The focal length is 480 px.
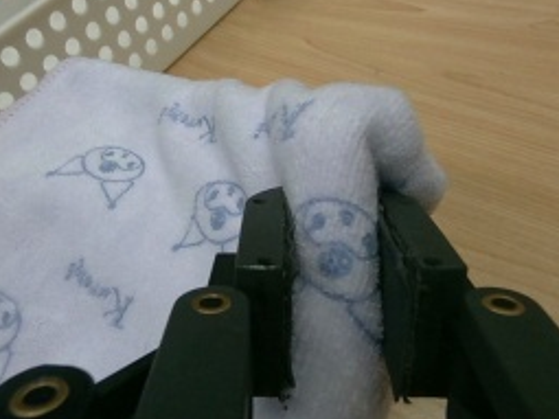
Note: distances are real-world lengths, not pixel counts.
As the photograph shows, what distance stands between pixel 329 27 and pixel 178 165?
20.4 cm

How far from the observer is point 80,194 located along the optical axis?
0.448ft

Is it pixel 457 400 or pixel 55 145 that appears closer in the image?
pixel 457 400

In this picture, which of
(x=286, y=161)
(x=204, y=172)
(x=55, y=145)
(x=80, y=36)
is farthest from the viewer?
(x=80, y=36)

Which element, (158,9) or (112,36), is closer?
(112,36)

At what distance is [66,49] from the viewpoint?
242mm

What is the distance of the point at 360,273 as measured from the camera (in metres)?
0.089

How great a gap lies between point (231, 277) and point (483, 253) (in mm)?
139

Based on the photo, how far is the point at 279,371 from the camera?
77mm

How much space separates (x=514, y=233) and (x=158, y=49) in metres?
0.226

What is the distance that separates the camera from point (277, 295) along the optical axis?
74 mm

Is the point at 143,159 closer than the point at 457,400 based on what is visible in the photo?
No

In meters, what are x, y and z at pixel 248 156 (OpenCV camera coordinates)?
(-0.008, -0.013, 0.122)

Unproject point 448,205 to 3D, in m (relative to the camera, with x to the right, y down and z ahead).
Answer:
(0.073, -0.002, 0.206)

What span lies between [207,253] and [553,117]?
19.1 cm

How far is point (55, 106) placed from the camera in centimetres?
17.1

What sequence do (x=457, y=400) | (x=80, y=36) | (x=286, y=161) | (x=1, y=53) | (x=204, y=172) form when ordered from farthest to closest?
1. (x=80, y=36)
2. (x=1, y=53)
3. (x=204, y=172)
4. (x=286, y=161)
5. (x=457, y=400)

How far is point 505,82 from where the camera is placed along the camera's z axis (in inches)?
9.53

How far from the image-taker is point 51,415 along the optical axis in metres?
0.053

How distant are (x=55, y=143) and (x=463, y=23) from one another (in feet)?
0.776

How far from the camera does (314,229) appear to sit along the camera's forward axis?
0.090 meters

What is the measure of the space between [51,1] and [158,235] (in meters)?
0.167

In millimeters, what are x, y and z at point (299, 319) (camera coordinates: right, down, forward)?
(4, 20, 90)
